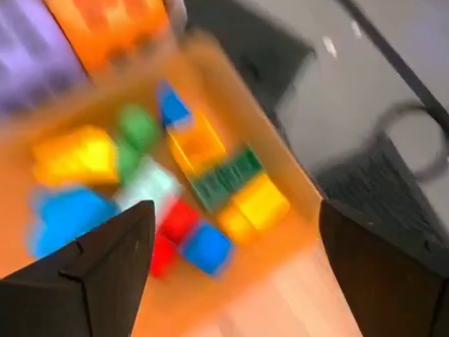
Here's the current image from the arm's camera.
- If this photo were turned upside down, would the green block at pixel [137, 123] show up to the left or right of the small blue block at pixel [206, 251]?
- right
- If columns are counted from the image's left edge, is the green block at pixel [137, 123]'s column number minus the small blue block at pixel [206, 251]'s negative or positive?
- negative
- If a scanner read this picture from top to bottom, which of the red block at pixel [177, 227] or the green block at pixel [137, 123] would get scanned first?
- the green block
